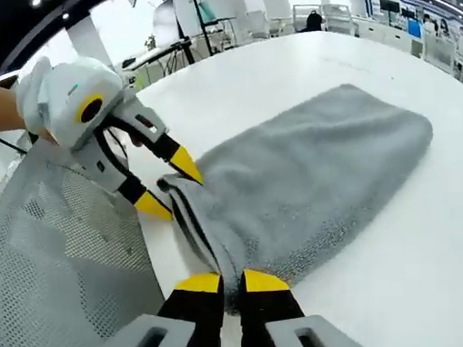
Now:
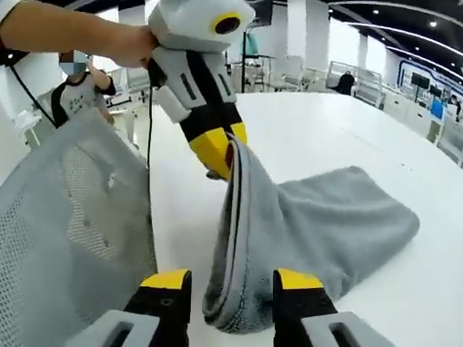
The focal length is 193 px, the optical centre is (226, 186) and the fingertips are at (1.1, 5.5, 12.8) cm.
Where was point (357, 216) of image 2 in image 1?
[364, 128]
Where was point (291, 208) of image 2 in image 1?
[283, 141]
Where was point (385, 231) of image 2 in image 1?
[399, 137]
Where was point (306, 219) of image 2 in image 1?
[305, 144]
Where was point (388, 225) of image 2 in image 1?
[401, 131]
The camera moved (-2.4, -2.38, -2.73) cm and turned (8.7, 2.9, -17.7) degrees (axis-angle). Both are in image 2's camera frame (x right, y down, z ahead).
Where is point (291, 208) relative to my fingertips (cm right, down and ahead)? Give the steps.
In image 1: (283, 141)
Lens distortion: too large to triangulate
Estimated depth ~ 24.4 cm
Right of the camera ~ 8.6 cm
Down from the camera ~ 3.0 cm
Offset = (right, down, depth) - fingertips = (8.6, 3.0, 24.4) - (1.1, 5.5, 12.8) = (7.5, -2.5, 11.6) cm
Between the fingers? no
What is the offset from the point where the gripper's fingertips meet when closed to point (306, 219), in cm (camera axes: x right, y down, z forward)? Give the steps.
In image 1: (305, 144)
Lens distortion: too large to triangulate
Estimated depth ~ 23.2 cm
Right of the camera ~ 10.4 cm
Down from the camera ~ 4.3 cm
Offset = (right, down, depth) - fingertips = (10.4, 4.3, 23.2) - (1.1, 5.5, 12.8) = (9.3, -1.2, 10.4) cm
Between the fingers? no
